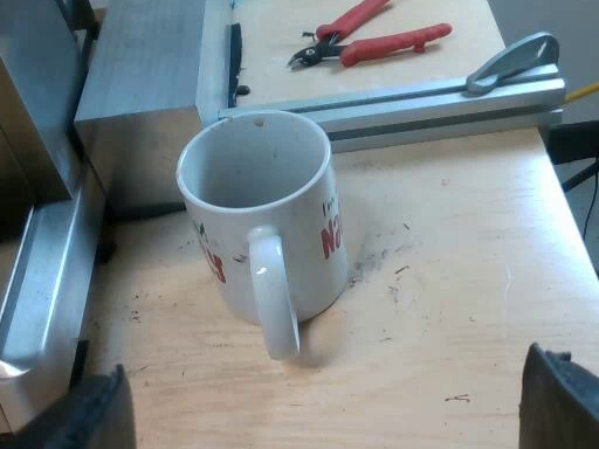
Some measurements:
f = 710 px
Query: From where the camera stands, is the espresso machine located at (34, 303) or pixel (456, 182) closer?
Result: espresso machine located at (34, 303)
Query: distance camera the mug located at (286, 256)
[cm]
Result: 37.3
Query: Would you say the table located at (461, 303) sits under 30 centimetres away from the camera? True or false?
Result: false
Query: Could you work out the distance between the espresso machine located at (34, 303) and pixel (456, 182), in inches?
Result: 10.8
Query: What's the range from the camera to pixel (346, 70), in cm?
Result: 59.6
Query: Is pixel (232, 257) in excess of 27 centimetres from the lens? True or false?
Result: true
